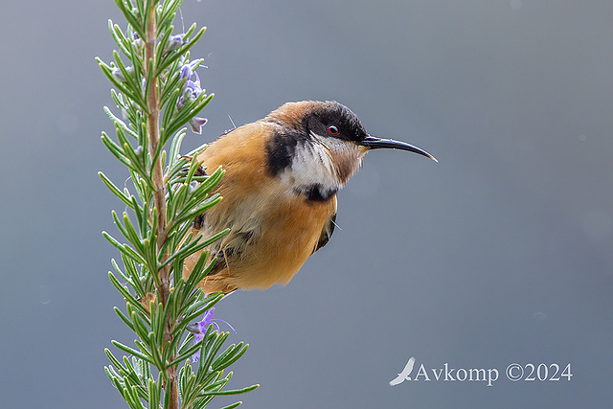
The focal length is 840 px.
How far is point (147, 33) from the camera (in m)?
0.14
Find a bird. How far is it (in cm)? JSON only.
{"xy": [280, 193], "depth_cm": 21.3}
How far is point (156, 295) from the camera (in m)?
0.15
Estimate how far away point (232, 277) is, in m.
0.22
